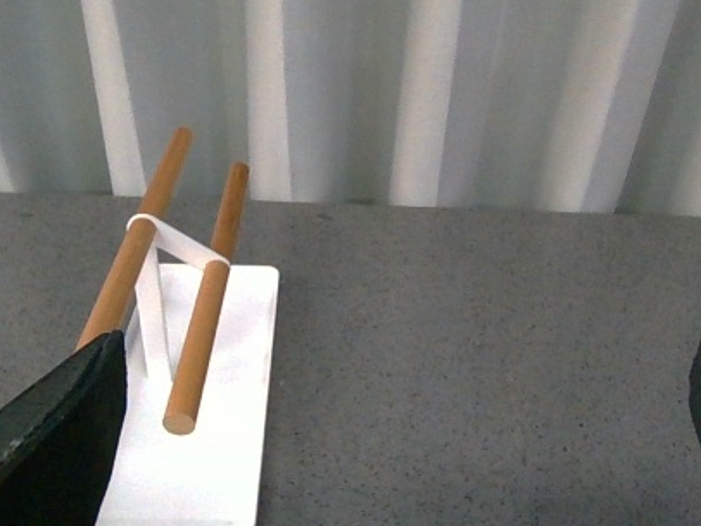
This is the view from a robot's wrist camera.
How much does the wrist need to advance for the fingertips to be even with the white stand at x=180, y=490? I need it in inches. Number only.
7.4
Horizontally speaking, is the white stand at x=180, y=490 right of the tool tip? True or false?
false
